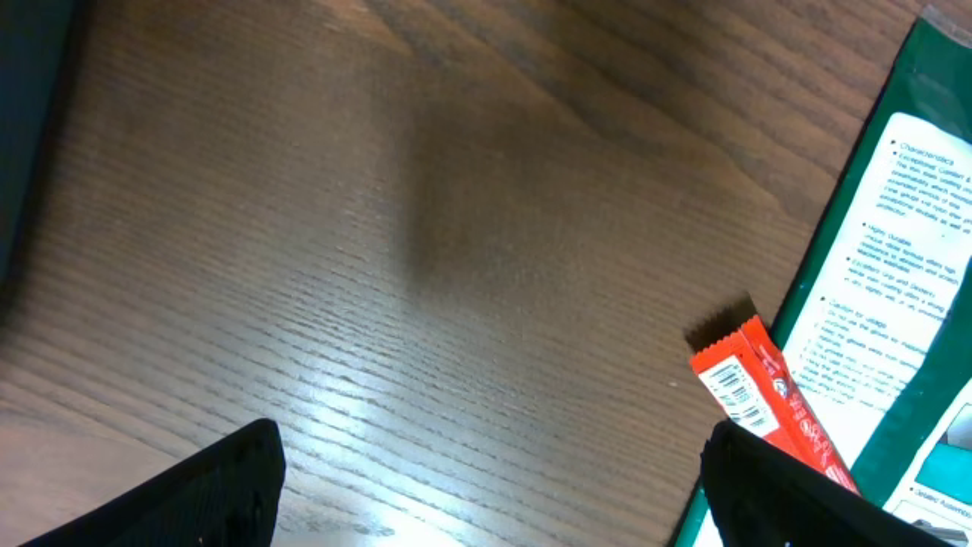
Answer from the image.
Where does the green packet near <872, 328> sit, left or right, with respect to the gripper?

right

After a 6 cm push forward along its pointing axis, is the end effector still shy of the green packet near <872, 328>?

Yes.

